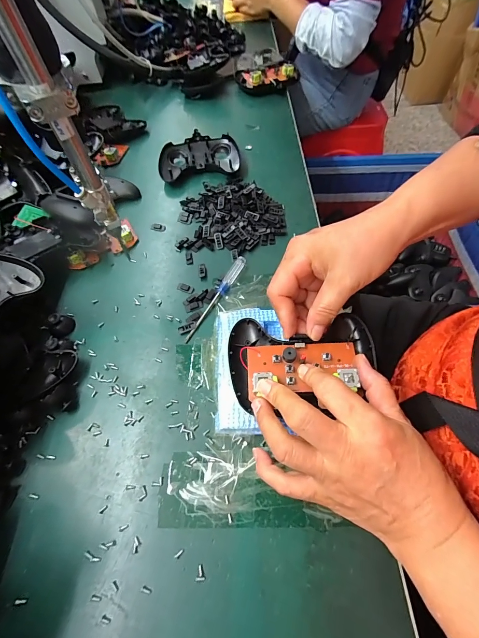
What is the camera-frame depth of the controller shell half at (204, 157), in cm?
46.8
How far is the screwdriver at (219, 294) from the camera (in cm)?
33.6
